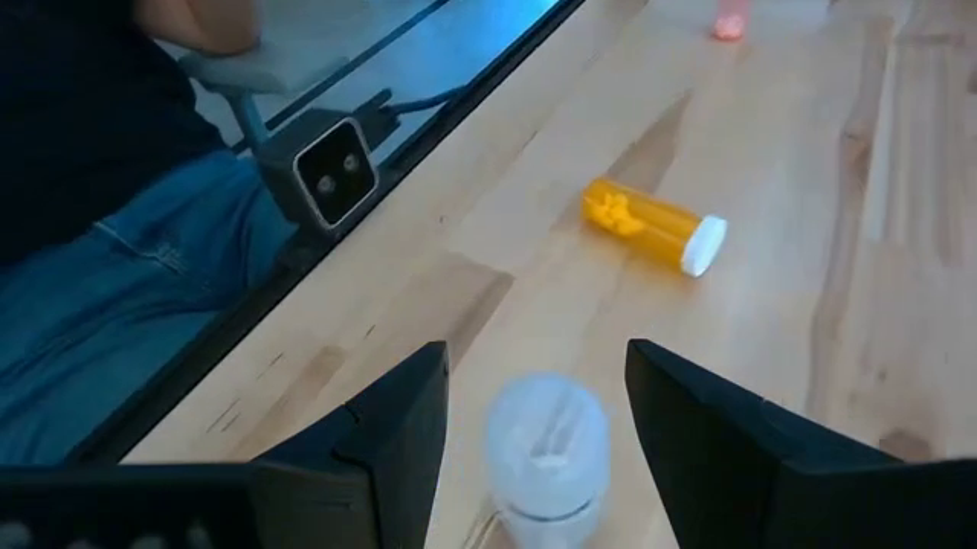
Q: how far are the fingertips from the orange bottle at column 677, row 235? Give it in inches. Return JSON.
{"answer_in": 5.1}

